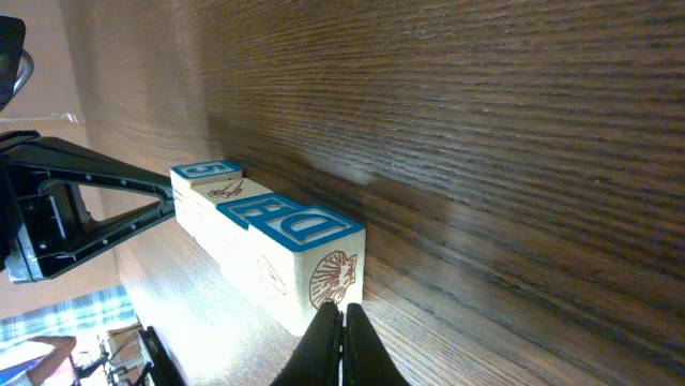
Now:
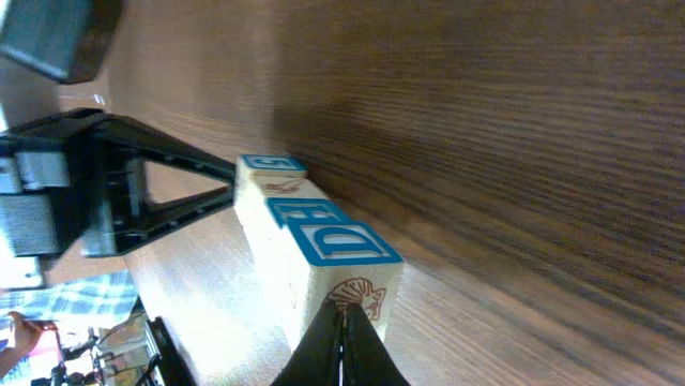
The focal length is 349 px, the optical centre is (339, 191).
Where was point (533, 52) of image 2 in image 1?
[381, 28]
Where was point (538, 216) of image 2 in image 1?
[406, 189]
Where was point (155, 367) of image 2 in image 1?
[147, 374]
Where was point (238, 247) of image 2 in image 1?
[197, 249]
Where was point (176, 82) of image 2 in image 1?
[128, 92]
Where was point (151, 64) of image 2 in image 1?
[107, 77]
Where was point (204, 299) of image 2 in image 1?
[181, 303]
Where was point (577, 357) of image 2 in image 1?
[451, 322]
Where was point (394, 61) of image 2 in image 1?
[282, 51]
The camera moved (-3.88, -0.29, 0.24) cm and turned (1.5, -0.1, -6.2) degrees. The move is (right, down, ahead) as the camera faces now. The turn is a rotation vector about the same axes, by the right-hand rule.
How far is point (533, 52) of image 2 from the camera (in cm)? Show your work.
Same point in image 1: (381, 28)
Lens distortion: small
With the camera's turn undone = (381, 28) rotated by (-1.5, 0.1, 6.2) degrees = (398, 44)
Shift in x = 398 − 533 = -135 px
Pixels from centre = 398 − 339 = 59 px
Depth = (focal length × move right − pixels from centre × move ahead) ÷ shift = (349 × (-3.88) − 59 × 0.24) ÷ (-135) = (-1354.12 − 14.16) ÷ (-135) = -1368.28 ÷ (-135) = 10.1 cm
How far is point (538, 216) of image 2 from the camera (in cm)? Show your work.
Same point in image 1: (406, 189)
Lens distortion: small
With the camera's turn undone = (406, 189) rotated by (-1.5, 0.1, 6.2) degrees = (406, 205)
Shift in x = 406 − 538 = -132 px
Pixels from centre = 406 − 339 = 67 px
Depth = (focal length × move right − pixels from centre × move ahead) ÷ shift = (349 × (-3.88) − 67 × 0.24) ÷ (-132) = (-1354.12 − 16.08) ÷ (-132) = -1370.2 ÷ (-132) = 10.4 cm
